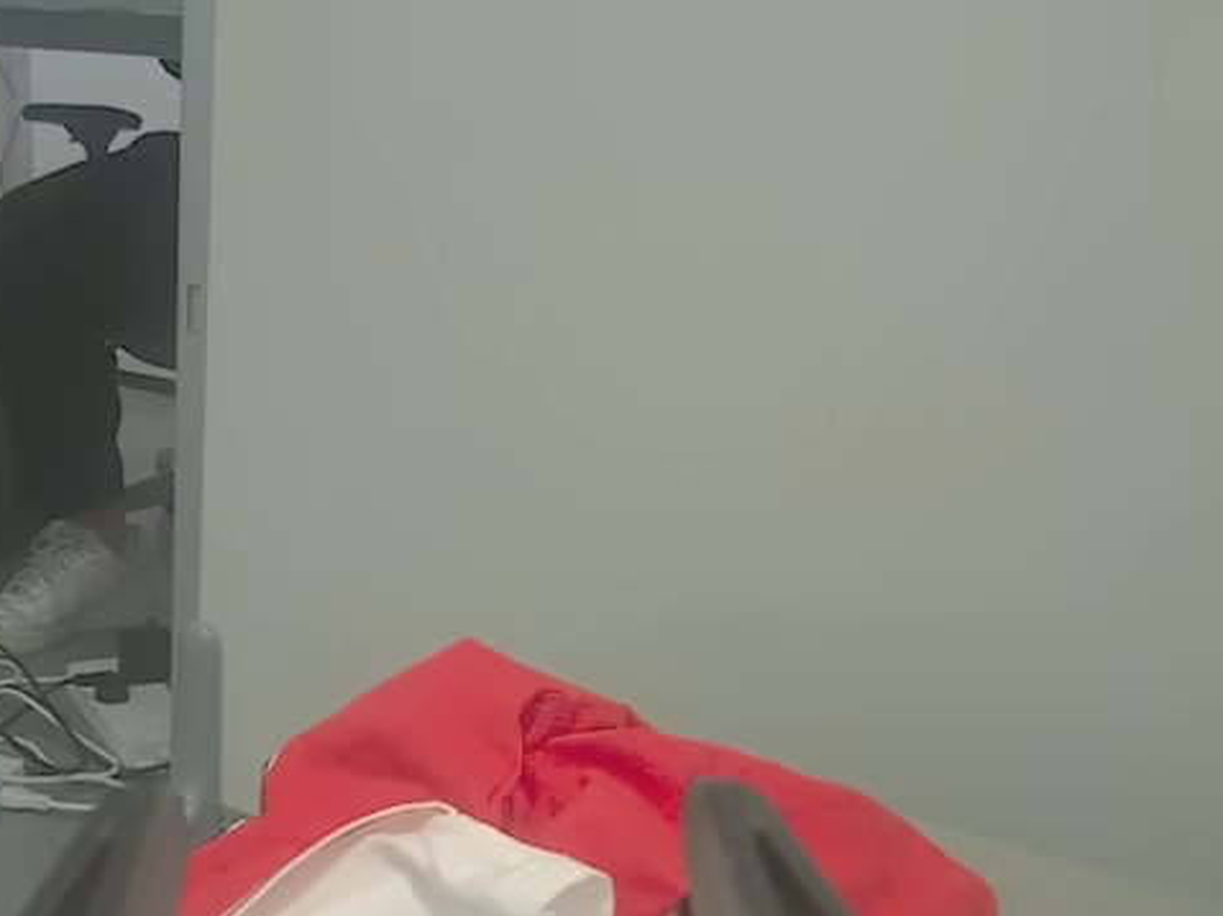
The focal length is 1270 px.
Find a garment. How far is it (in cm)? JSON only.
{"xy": [83, 234], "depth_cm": 126.6}
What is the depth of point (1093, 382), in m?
0.673
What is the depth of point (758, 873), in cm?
9.4
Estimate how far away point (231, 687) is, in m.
1.008
